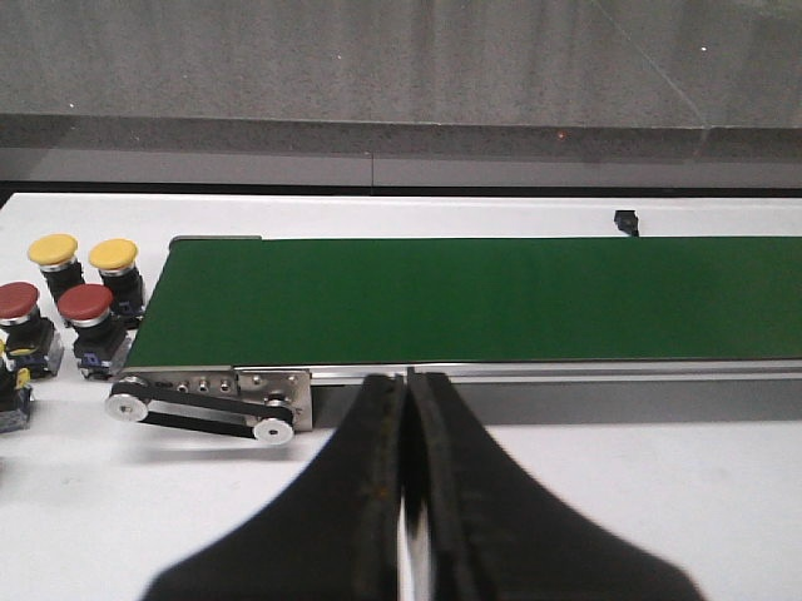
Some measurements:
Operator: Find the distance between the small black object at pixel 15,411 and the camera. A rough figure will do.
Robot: 18 in.
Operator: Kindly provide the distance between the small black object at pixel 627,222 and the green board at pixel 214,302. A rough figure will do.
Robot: 18 in.
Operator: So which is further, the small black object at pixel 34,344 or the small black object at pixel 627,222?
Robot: The small black object at pixel 627,222.
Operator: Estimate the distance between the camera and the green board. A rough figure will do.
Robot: 19 in.
